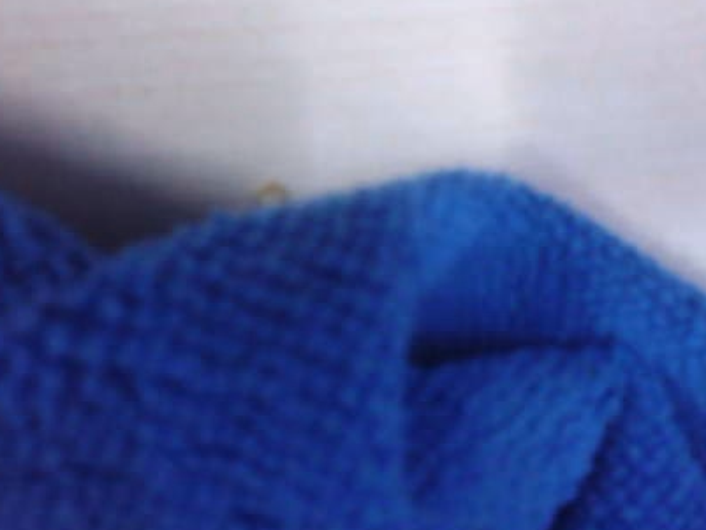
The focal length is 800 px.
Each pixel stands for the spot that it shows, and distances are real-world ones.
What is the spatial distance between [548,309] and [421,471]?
0.02 meters

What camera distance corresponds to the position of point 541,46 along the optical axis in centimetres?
8.4

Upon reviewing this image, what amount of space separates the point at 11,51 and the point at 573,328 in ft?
0.23

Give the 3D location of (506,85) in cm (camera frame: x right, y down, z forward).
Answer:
(1.7, -2.0, 8.6)

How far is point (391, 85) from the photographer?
88mm

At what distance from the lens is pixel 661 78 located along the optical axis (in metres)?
0.08

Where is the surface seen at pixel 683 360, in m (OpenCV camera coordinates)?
(0.039, 0.011, 0.092)

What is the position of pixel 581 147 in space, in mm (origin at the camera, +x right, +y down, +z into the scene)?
(26, -13, 88)

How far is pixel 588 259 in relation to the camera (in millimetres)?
90

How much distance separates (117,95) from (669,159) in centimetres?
6.3

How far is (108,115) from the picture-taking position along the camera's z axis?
0.307ft

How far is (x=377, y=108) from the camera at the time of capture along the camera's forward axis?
89 millimetres

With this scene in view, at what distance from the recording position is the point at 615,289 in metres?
0.09

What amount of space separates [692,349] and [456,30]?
4.7 centimetres

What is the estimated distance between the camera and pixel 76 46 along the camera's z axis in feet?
0.30

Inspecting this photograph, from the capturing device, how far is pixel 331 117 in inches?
3.55
